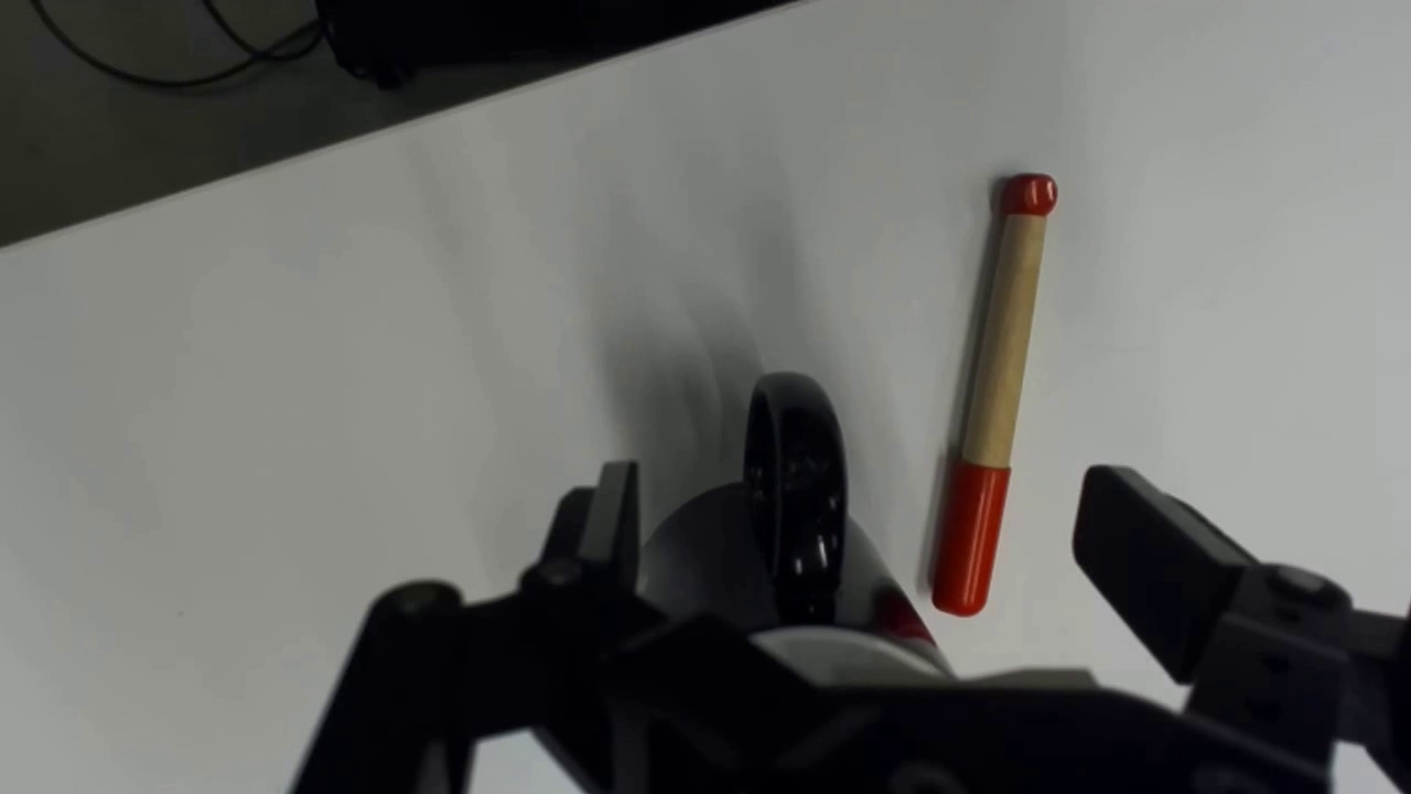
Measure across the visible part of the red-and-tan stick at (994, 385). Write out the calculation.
Actual span ≈ 14.0 cm
Endpoints: (954, 613), (1033, 174)
Apparent span = √((1033 − 954)² + (613 − 174)²) = 446 px
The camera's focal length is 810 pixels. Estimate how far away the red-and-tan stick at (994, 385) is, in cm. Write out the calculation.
Distance = focal length × actual span / apparent span = 810 × 14.0 / 446 = 25.4 cm
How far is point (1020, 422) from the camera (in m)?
0.270
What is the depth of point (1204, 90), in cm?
25.3
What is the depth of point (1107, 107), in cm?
25.4
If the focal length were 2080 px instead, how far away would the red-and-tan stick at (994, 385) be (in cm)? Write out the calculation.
Distance = focal length × actual span / apparent span = 2080 × 14.0 / 446 = 65.3 cm
